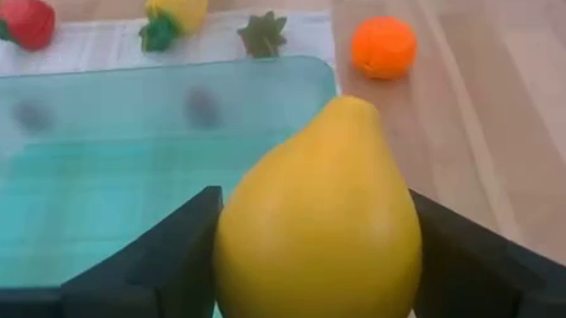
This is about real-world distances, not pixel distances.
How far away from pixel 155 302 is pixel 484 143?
0.978 feet

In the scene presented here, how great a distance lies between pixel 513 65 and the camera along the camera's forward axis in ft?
1.134

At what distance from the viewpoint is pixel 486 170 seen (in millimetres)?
296

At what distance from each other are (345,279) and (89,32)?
0.387 metres

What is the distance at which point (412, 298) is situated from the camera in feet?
0.273

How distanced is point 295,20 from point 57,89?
8.32 inches

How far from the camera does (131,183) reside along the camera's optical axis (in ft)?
0.961

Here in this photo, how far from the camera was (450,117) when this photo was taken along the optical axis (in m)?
0.320

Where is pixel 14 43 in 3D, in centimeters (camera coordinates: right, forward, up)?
(-25.3, 36.8, 10.9)

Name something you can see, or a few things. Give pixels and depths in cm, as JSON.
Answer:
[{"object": "yellow pear-shaped fruit", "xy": [317, 252], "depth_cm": 7.3}]

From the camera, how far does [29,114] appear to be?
0.964ft

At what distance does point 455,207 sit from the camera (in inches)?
11.09

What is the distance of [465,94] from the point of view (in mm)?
331

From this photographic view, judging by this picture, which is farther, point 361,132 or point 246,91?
point 246,91

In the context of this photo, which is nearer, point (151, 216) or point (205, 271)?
point (205, 271)

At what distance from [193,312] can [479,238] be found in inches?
2.19

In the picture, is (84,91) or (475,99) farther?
(475,99)

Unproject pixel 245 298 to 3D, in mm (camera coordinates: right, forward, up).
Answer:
(-7, 78, -26)
